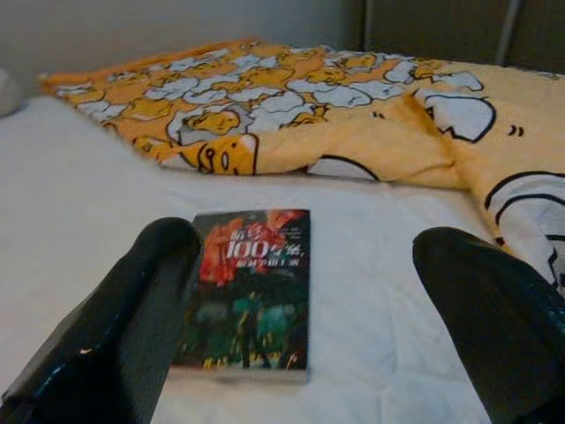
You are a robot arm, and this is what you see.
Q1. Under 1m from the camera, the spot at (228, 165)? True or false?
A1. True

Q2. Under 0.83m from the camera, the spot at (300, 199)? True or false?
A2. True

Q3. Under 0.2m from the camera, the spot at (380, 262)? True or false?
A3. False

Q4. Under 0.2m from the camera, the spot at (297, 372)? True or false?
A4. False

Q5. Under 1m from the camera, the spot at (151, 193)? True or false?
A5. True

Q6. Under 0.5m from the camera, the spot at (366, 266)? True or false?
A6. True

